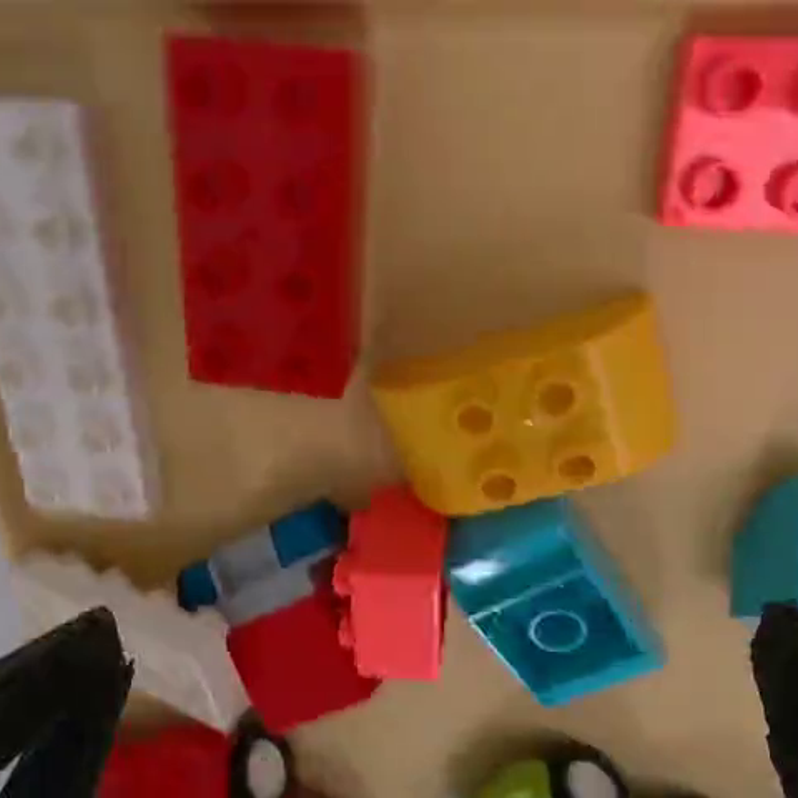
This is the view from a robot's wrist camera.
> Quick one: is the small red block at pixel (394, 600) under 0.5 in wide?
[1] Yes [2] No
[2] No
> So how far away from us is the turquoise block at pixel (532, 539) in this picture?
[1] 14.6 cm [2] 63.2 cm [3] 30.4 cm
[1] 14.6 cm
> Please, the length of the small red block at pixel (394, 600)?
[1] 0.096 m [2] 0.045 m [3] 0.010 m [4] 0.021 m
[2] 0.045 m
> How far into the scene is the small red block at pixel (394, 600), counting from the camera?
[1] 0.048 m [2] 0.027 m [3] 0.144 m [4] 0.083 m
[3] 0.144 m
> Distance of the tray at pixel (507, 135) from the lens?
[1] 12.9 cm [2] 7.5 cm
[1] 12.9 cm
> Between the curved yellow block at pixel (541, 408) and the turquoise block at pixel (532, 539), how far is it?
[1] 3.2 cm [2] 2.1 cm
[1] 3.2 cm
